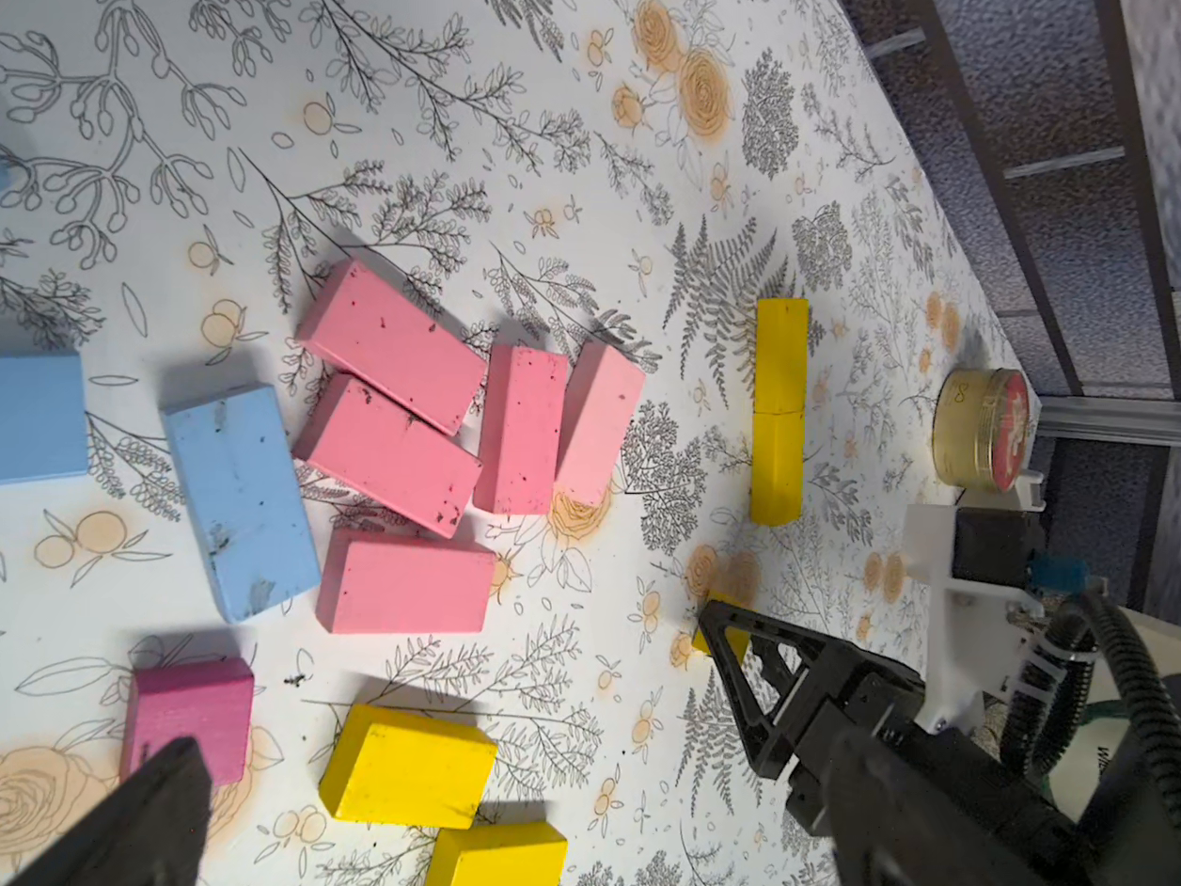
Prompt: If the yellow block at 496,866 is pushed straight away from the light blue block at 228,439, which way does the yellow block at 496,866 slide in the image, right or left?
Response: right

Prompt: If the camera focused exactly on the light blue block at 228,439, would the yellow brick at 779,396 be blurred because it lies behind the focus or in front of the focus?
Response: behind the focus

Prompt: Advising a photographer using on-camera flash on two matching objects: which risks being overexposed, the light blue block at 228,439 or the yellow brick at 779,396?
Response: the light blue block

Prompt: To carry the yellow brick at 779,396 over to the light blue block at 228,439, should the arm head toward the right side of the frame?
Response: no

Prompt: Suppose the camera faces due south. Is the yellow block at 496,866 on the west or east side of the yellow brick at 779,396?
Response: east

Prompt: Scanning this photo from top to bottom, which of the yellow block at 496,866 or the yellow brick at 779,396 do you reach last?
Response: the yellow block

